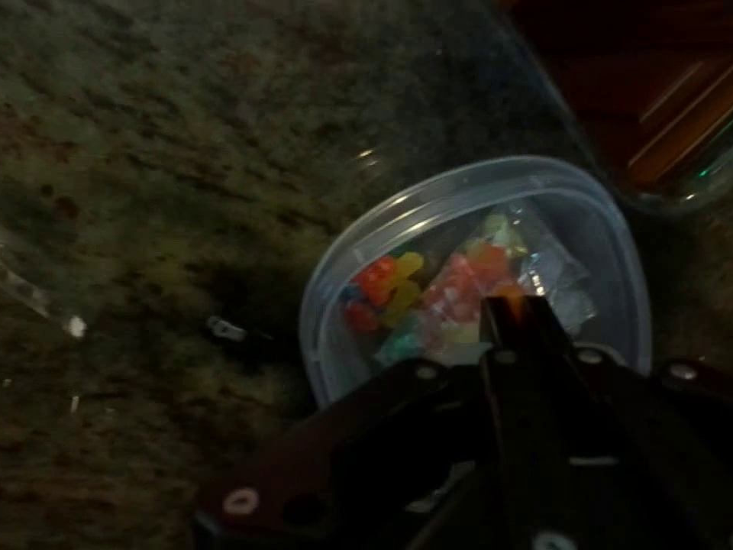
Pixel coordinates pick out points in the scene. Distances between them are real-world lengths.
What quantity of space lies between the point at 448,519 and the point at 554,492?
0.055ft

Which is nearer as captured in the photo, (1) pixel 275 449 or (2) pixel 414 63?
(1) pixel 275 449

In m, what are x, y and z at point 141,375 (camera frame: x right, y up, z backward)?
(-0.123, -0.055, -0.319)

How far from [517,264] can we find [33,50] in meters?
0.242

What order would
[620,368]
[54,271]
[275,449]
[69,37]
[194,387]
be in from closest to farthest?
1. [275,449]
2. [620,368]
3. [69,37]
4. [54,271]
5. [194,387]

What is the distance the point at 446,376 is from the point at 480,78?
0.705ft

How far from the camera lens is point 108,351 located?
31.1 centimetres

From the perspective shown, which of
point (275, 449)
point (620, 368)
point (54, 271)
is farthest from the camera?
point (54, 271)

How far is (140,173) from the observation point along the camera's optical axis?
0.282 meters

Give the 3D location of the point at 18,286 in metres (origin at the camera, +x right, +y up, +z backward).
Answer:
(-0.171, -0.006, -0.292)

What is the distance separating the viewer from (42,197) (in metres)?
0.279

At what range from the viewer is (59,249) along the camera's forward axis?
28.8 cm

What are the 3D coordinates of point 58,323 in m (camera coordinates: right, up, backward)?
(-0.157, -0.025, -0.301)

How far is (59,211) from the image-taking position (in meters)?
0.282

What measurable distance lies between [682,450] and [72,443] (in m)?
0.329

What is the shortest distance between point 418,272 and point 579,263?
0.086 m

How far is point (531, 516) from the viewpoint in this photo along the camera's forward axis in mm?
72

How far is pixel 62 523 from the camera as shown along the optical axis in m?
0.345

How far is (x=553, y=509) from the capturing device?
0.073 m

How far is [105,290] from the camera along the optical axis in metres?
0.299

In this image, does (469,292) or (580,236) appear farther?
(469,292)

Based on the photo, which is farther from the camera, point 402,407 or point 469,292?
point 469,292

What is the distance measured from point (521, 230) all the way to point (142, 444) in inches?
9.70
